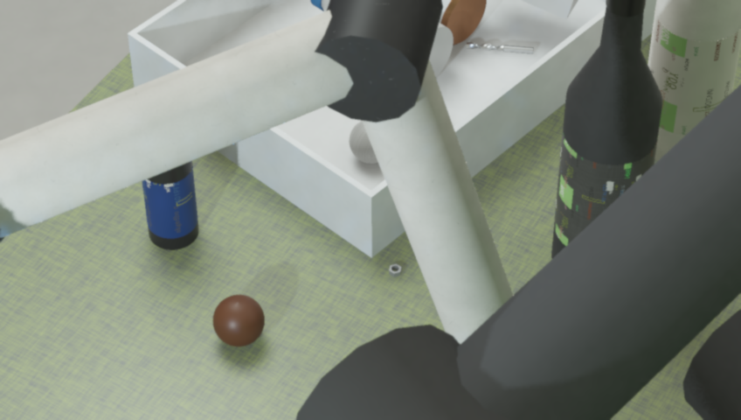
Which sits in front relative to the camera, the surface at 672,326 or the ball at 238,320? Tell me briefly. It's the surface at 672,326.
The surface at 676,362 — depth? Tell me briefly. Approximately 161 centimetres.
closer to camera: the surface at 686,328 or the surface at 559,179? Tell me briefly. The surface at 686,328, it seems.
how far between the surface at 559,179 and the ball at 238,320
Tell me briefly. Roughly 29 centimetres in a straight line.
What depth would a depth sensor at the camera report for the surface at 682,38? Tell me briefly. The depth is 166 centimetres.
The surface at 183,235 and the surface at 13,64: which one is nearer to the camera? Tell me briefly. the surface at 183,235
